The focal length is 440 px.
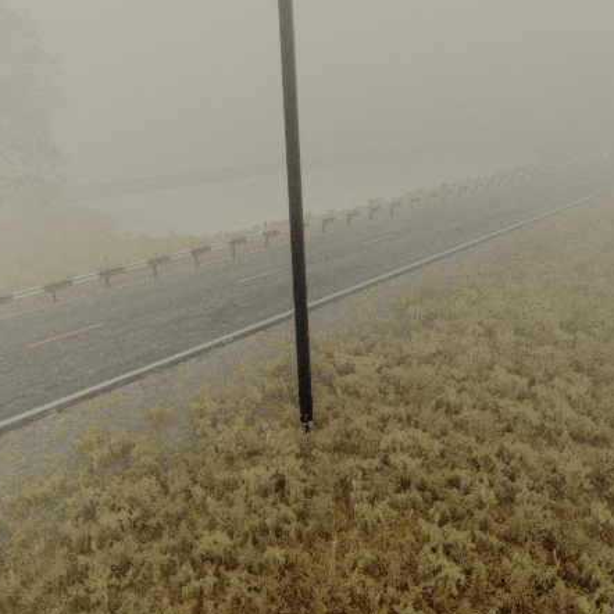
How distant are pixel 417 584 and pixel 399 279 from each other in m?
12.5

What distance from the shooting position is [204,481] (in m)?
8.72

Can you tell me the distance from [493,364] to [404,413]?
349cm

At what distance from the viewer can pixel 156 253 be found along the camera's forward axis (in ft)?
73.5

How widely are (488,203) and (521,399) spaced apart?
73.4ft

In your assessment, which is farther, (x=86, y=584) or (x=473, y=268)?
(x=473, y=268)

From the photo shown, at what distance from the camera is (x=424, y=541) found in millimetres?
7409

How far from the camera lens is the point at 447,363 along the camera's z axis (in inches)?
483

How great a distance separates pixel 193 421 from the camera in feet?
34.2

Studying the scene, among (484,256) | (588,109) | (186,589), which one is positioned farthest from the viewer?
(588,109)

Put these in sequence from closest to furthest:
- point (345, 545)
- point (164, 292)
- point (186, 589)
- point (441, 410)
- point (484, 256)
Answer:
point (186, 589)
point (345, 545)
point (441, 410)
point (164, 292)
point (484, 256)

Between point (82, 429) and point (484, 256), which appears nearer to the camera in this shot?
point (82, 429)

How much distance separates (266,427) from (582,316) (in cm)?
1042

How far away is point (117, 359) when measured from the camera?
12824mm

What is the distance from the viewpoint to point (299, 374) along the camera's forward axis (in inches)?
371

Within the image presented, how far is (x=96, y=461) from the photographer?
29.5 ft

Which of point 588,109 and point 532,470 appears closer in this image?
point 532,470

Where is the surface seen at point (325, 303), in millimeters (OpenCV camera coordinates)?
(690, -176, 16026)

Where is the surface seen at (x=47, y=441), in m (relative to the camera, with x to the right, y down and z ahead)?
(-5.69, 2.91, 10.08)

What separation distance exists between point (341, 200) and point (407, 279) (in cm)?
2200

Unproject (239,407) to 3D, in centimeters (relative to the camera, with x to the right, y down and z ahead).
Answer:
(-159, 236, 1082)

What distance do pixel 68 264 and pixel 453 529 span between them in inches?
844
